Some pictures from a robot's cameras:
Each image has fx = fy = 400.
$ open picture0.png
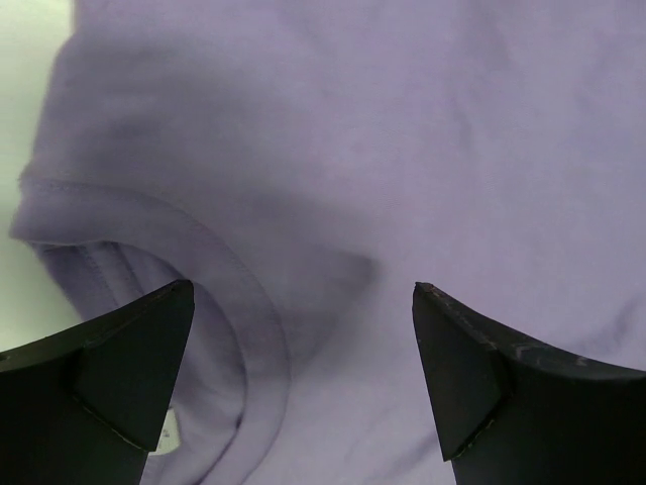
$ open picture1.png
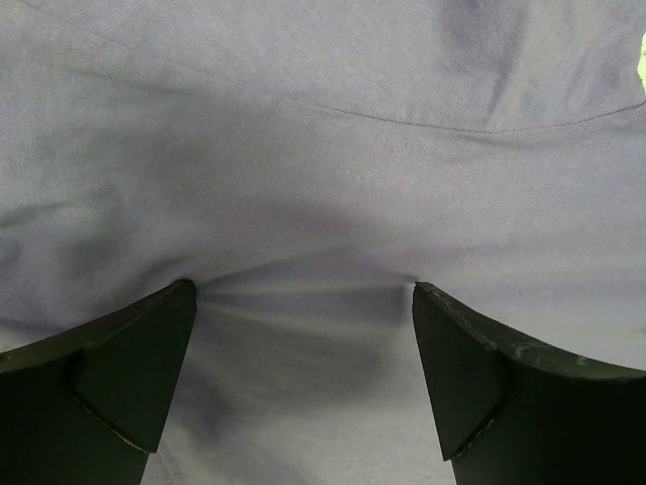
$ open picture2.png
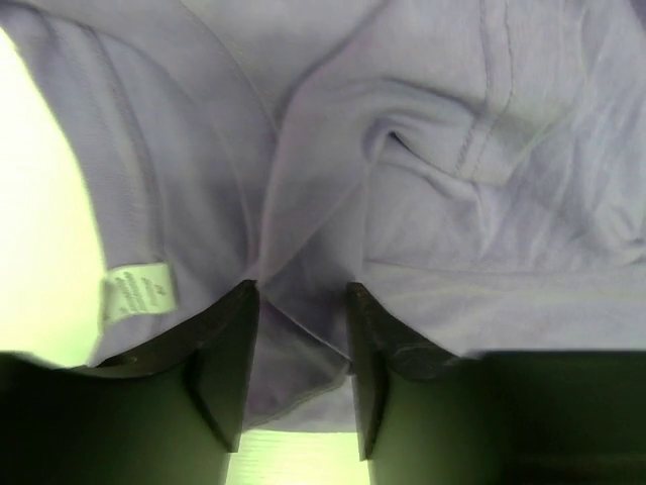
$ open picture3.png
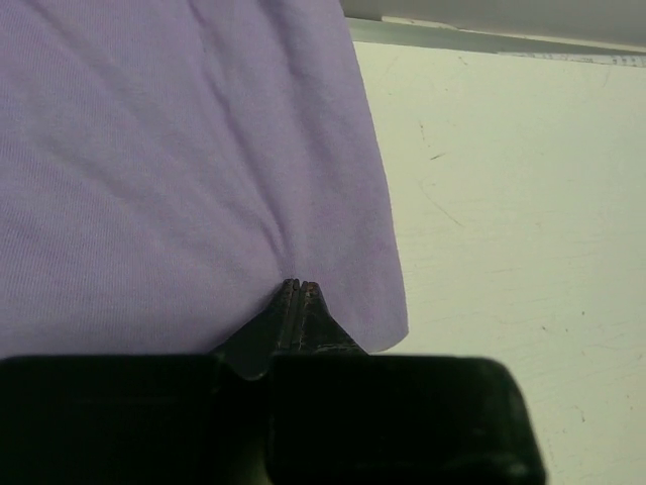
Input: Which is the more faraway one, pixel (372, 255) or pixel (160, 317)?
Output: pixel (372, 255)
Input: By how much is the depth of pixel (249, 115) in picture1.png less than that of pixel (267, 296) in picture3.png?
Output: 24 millimetres
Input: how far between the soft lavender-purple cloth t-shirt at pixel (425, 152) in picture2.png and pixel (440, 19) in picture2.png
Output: approximately 43 millimetres
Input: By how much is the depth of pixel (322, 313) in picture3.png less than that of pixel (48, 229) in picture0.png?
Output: 31 millimetres
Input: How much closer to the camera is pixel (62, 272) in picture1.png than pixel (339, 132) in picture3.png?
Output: 24 millimetres
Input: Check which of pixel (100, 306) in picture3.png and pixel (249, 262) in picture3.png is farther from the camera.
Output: pixel (249, 262) in picture3.png
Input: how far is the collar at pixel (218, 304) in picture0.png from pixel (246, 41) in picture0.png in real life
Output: approximately 101 millimetres
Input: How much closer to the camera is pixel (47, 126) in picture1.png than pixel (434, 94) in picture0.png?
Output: 32 millimetres
